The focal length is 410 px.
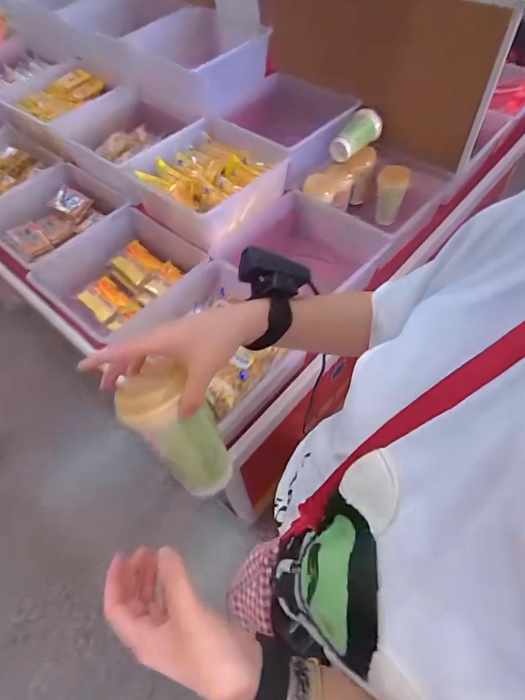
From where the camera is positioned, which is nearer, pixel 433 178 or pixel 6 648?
pixel 433 178

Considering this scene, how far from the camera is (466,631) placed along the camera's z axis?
193mm

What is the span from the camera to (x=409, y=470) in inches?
9.65

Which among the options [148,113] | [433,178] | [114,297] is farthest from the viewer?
[148,113]

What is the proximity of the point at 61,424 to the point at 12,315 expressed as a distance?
835 mm

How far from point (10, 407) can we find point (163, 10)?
1.503 metres

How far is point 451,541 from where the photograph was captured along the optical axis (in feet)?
0.690

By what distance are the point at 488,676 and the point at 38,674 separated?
148.3 centimetres

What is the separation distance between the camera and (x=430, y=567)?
21.6 cm

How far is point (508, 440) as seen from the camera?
0.645 feet

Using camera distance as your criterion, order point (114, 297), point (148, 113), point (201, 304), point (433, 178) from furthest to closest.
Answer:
point (148, 113) → point (433, 178) → point (114, 297) → point (201, 304)

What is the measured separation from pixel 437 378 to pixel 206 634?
238mm

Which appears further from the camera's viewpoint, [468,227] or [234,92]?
[234,92]

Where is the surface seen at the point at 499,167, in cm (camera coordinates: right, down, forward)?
(71.9, -55.3, 123.9)

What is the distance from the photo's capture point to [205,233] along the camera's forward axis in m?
0.911

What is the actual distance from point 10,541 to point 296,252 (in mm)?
1374

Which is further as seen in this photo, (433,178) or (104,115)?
(104,115)

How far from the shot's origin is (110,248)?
105.1 cm

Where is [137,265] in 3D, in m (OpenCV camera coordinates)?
(-0.310, -0.210, 1.016)

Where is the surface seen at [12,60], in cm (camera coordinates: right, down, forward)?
(-82.5, -95.4, 134.8)

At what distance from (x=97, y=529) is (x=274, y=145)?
1453mm

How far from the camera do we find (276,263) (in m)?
0.396

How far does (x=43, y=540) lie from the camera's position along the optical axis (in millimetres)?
1460
